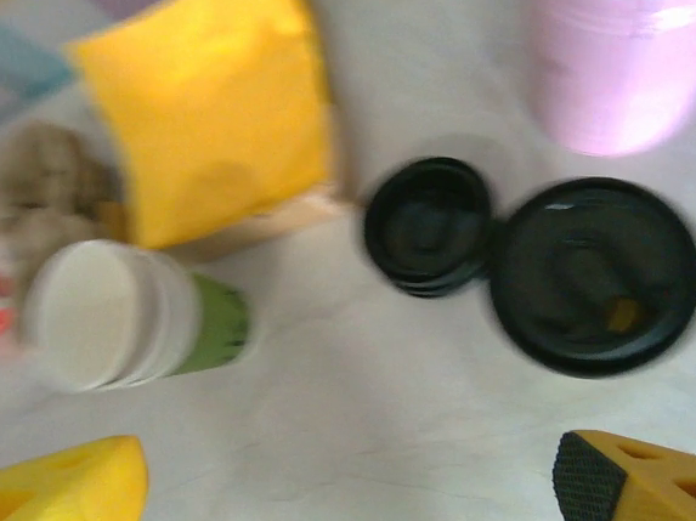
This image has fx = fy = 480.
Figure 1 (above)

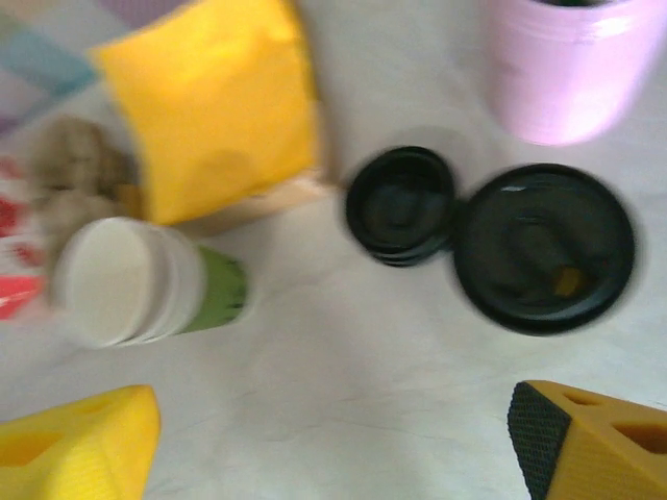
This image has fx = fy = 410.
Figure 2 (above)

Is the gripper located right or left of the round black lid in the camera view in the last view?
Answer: left
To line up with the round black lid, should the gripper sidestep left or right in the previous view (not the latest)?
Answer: right
